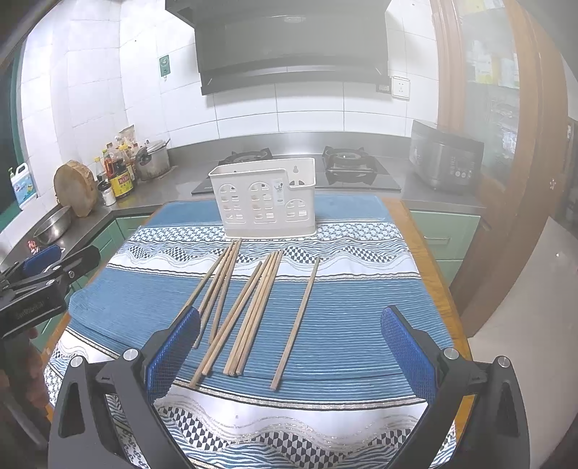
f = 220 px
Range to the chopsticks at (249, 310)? From the viewpoint of this photo, the chopsticks at (249, 310) are 301mm away.
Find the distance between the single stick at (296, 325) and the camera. Looking through the camera, the single stick at (296, 325) is about 279mm away.
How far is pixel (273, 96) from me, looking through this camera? By my estimate, pixel (273, 96) is 907mm from the camera.
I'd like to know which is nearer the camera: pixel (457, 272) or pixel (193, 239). Depth-wise, of pixel (457, 272) and pixel (193, 239), the nearer is pixel (193, 239).
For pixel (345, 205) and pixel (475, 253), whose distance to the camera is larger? Between pixel (345, 205) and pixel (475, 253), the one lying at greater depth is pixel (475, 253).
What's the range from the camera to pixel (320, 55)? The z-distance from the camera to pixel (320, 55) is 693mm.
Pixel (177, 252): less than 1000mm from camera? yes
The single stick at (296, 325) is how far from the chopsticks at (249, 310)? Going straight from the chopsticks at (249, 310) to the single stick at (296, 325) covers 70mm.
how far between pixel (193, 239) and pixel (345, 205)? Measured in 3D, the distance from pixel (193, 239) to pixel (345, 205) is 379mm.
